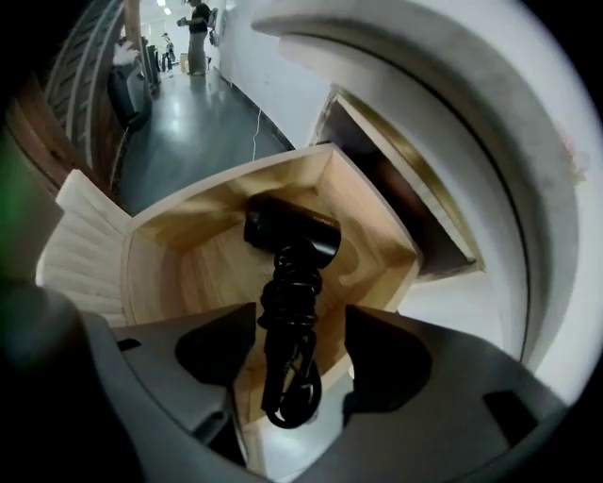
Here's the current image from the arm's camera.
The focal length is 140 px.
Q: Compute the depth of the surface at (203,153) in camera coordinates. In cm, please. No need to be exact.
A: 90 cm
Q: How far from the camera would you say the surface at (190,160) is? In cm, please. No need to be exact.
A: 85 cm
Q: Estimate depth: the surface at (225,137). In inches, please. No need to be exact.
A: 40 in
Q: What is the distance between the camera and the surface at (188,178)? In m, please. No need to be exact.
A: 0.81 m
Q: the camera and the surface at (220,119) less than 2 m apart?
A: yes
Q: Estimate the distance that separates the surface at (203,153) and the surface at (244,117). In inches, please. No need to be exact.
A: 27 in
